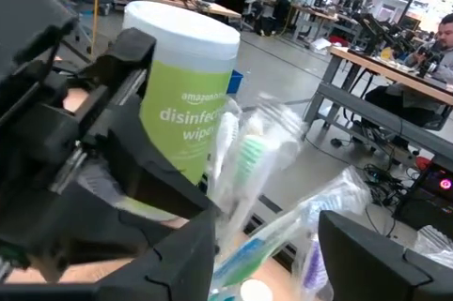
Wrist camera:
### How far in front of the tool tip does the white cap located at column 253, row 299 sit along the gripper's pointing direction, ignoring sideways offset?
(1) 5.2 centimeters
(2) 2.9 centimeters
1

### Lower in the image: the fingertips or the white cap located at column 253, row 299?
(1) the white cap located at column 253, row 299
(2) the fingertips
1

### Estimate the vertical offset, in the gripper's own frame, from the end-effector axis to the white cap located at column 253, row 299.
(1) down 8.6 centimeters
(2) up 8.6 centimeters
1

